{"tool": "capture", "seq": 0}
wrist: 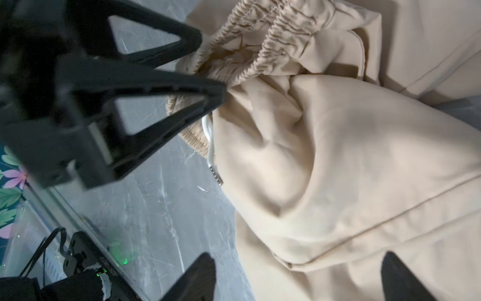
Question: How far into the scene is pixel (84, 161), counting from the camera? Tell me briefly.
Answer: About 136mm from the camera.

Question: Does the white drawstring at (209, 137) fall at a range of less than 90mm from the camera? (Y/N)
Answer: N

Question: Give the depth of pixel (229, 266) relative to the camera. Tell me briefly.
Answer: Estimated at 314mm.

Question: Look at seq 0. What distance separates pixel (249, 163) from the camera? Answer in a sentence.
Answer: That's 195mm.

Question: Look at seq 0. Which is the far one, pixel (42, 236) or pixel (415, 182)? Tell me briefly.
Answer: Farther: pixel (42, 236)

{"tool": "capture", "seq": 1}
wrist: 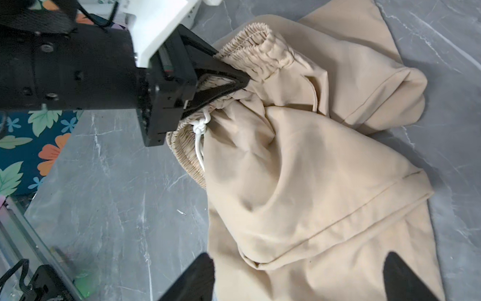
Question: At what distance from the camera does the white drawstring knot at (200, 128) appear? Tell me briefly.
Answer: 278mm or so.

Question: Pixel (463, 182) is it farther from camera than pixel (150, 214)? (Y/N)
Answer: N

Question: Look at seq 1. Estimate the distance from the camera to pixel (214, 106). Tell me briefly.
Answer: 270mm from the camera.

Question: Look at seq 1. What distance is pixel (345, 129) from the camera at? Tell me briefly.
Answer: 240mm or so.

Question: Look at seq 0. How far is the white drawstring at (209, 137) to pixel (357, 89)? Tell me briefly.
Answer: About 126mm, straight-line.

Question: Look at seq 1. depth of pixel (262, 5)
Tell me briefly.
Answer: About 403mm.

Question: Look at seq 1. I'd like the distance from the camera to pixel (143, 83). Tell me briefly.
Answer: 193mm or so.

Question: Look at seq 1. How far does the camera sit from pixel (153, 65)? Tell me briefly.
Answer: Approximately 179mm.

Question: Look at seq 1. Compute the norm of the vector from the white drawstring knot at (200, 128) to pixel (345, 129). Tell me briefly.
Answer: approx 156mm

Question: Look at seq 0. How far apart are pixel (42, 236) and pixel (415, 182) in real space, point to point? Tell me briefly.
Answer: Somewhere around 656mm.

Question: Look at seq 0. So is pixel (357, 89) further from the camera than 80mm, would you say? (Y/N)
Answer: Y

